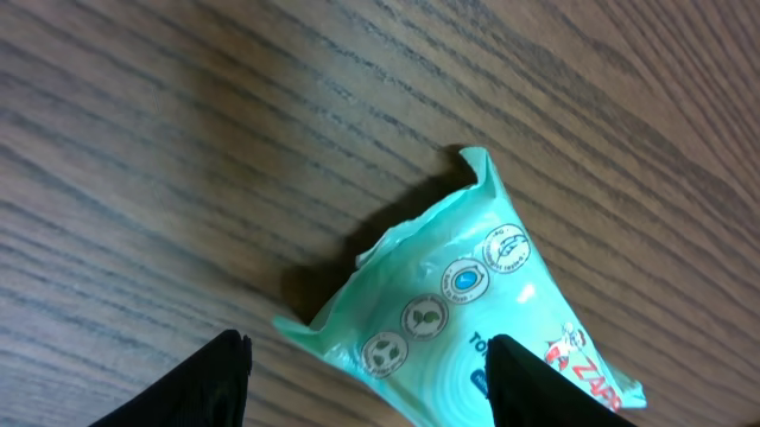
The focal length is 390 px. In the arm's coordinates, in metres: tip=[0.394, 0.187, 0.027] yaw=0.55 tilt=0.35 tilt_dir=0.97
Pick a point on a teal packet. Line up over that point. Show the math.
Teal packet: pixel (449, 286)
Spot straight below the gripper: (356, 316)
Gap right in the picture ≈ 0.027 m
Gap up in the picture ≈ 0.007 m
Picture right, in the arm's axes = (cos(yaw), sin(yaw)) = (cos(0.55), sin(0.55)) = (0.853, 0.523)
Picture up, in the arm's axes = (-sin(yaw), cos(yaw)) = (-0.523, 0.853)
Move = gap right × picture right + gap up × picture up = 0.027 × (0.853, 0.523) + 0.007 × (-0.523, 0.853) = (0.019, 0.020) m
New position = tip + move = (0.394, 0.187) + (0.019, 0.020) = (0.413, 0.207) m
Distance to move = √(0.019² + 0.020²) = 0.028 m
Already lined up (within 0.02 m)? 0.028 ≥ 0.02, so no
